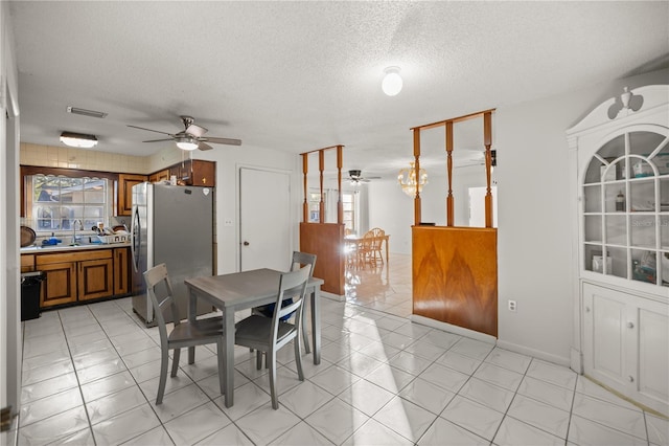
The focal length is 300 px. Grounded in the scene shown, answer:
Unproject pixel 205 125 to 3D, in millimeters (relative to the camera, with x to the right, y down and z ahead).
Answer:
(-1534, -1161, 3561)

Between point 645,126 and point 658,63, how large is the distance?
52 cm

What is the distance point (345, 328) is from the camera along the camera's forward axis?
3496 millimetres

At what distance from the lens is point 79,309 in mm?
4172

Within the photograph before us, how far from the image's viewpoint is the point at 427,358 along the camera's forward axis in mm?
2754

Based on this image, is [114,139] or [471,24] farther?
[114,139]

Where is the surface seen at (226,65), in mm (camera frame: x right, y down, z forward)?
(-771, -1121, 2135)

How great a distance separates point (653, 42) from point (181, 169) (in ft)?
15.6

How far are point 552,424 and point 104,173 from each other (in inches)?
255

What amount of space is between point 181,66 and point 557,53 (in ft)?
8.46

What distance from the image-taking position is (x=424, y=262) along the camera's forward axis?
11.6 ft

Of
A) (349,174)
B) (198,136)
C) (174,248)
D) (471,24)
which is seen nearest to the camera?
(471,24)

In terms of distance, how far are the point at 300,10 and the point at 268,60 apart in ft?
1.87

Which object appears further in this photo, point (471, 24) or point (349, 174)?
point (349, 174)

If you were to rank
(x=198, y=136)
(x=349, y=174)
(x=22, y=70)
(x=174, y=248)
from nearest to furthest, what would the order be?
(x=22, y=70) → (x=198, y=136) → (x=174, y=248) → (x=349, y=174)

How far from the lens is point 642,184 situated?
83.7 inches

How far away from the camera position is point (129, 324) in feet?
11.9

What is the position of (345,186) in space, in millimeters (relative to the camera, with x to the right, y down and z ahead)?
(355, -1167, 9695)

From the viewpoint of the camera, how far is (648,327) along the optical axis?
6.63 ft

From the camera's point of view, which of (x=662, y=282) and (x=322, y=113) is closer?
(x=662, y=282)

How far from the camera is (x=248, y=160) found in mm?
4617

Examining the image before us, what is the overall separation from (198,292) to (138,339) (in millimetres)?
1455

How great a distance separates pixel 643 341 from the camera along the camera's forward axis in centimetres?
205
